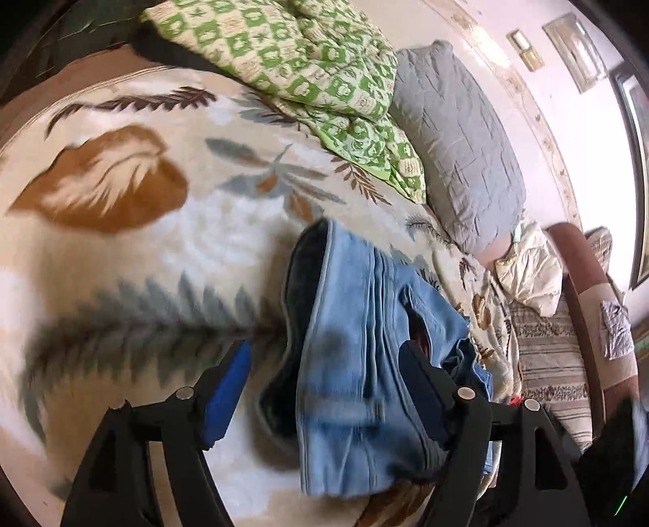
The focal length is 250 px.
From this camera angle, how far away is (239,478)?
108 millimetres

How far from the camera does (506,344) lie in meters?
0.575

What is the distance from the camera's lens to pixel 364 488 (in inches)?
3.99

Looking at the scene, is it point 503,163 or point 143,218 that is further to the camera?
point 503,163

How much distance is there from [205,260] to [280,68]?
32.7 centimetres

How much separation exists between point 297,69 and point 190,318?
1.227 ft

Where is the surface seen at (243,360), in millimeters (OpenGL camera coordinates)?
(-35, -36, -102)

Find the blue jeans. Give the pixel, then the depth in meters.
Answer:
[349, 365], 0.134 meters

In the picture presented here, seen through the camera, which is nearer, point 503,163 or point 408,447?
point 408,447

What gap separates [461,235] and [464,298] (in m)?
0.156

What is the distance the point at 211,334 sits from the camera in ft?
0.459

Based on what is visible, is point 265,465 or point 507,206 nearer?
point 265,465

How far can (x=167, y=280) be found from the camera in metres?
0.134

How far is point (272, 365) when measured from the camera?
0.157 meters

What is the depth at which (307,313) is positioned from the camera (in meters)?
0.154

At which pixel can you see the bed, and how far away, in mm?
(122, 251), 118 mm

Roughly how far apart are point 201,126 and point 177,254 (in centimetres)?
16.7

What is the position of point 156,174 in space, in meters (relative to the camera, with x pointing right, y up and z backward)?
(-0.125, 0.079, -0.144)

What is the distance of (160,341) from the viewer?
118mm
